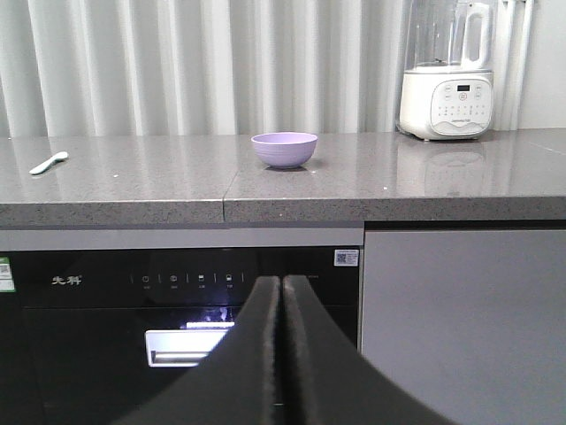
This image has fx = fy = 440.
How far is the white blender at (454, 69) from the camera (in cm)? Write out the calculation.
Real span ≈ 20.9 cm
Endpoints: (405, 67), (492, 71)
Apparent span = √((492 - 405)² + (71 - 67)²) = 87 px
Distance from the camera = focal length · real span / apparent span = 440 · 20.9 / 87 = 105.7 cm
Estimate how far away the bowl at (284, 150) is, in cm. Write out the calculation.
Real span ≈ 11.6 cm
Endpoints: (255, 150), (314, 150)
Apparent span = 314 - 255 = 59 px
Distance from the camera = focal length · real span / apparent span = 440 · 11.6 / 59 = 86.5 cm
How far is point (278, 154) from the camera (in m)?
0.84
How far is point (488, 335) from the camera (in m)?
0.77
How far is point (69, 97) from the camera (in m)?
1.34
